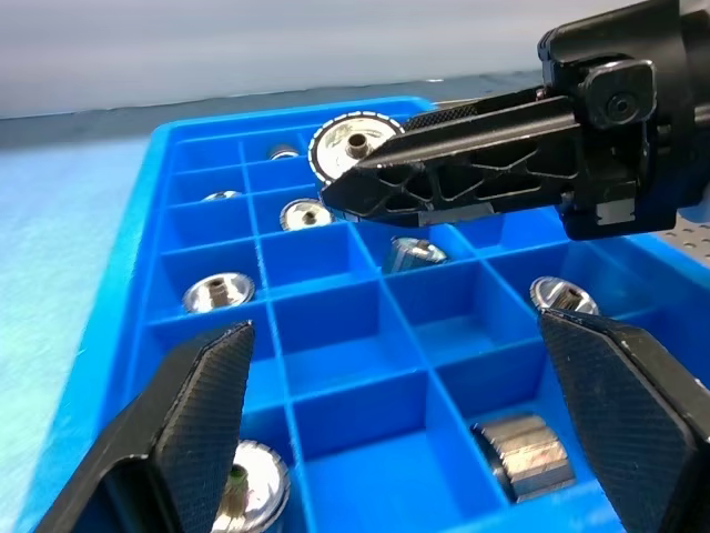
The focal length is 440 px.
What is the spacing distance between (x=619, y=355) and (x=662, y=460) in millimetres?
17

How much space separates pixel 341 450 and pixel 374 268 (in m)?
0.083

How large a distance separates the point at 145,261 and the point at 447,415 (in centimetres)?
14.7

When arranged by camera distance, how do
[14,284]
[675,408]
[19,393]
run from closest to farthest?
1. [675,408]
2. [19,393]
3. [14,284]

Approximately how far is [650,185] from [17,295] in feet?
1.065

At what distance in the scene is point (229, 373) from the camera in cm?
8.7

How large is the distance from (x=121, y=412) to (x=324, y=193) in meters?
0.106

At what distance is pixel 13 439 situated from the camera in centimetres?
18.7

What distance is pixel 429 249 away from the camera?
23.7 cm

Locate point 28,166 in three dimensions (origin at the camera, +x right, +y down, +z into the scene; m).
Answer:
(-0.323, -0.103, 0.426)

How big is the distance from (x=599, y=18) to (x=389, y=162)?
6.9 centimetres

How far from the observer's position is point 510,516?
10.5 centimetres

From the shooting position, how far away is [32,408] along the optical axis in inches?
7.84

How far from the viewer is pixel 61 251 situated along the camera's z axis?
302mm

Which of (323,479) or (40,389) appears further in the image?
(40,389)

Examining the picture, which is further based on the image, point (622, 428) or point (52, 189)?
point (52, 189)

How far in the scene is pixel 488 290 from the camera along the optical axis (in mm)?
206

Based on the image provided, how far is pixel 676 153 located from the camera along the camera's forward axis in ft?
0.389

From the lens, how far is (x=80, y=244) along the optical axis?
308 mm

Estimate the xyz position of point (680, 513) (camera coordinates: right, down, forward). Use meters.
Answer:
(0.046, 0.035, 0.062)

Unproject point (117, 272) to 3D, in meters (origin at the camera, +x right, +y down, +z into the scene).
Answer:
(-0.098, 0.001, 0.179)

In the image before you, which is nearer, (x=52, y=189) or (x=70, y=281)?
(x=70, y=281)

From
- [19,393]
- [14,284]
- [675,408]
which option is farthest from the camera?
[14,284]
